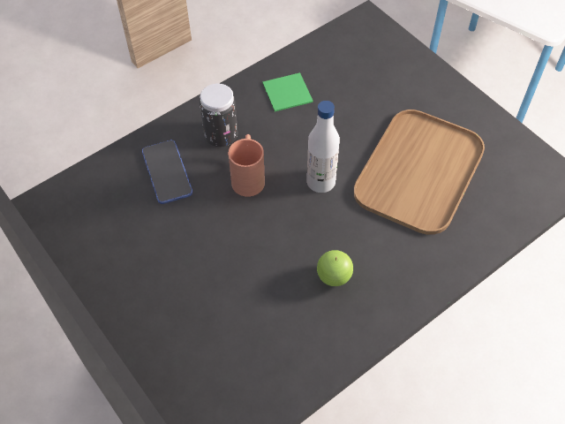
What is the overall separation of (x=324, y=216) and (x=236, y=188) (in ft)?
0.620

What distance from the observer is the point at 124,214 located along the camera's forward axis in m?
1.500

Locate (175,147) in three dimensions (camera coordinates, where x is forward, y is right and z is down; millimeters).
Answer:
(1583, -229, -138)

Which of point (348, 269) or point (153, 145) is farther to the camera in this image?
point (153, 145)

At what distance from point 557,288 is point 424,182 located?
1063mm

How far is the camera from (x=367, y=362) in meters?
1.324

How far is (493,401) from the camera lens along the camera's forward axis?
7.111 feet

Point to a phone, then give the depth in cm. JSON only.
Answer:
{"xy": [167, 171], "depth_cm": 154.7}

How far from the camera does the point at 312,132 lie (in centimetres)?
140.8

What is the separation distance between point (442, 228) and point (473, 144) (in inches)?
9.35

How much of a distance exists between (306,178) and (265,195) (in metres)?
0.094

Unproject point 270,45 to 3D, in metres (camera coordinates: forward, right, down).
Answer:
(2.971, -0.048, -0.666)

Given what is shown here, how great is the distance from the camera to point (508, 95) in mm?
2819

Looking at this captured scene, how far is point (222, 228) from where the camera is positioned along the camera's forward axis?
4.857ft

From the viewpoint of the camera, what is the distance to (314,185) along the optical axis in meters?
1.513

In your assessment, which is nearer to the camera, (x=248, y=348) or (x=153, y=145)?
(x=248, y=348)

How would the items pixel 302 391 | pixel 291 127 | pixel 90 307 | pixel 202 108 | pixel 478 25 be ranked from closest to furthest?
pixel 302 391 → pixel 90 307 → pixel 202 108 → pixel 291 127 → pixel 478 25

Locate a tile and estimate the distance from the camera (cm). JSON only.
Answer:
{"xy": [287, 92], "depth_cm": 167.3}

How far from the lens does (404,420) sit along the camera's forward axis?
7.011 feet
